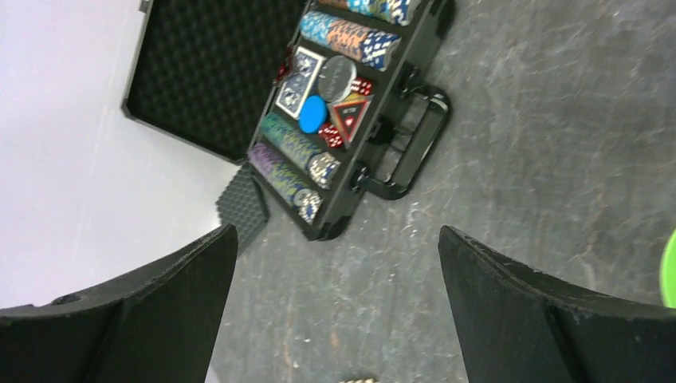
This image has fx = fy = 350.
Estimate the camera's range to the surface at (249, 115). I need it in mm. About 557 millimetres.
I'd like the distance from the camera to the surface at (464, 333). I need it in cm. About 11.9 centimetres.
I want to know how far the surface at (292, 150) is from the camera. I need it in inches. About 18.1 inches.
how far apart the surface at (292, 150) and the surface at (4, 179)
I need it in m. About 0.432 metres.
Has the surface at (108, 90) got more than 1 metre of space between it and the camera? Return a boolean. False
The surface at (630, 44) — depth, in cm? About 27.6 centimetres.
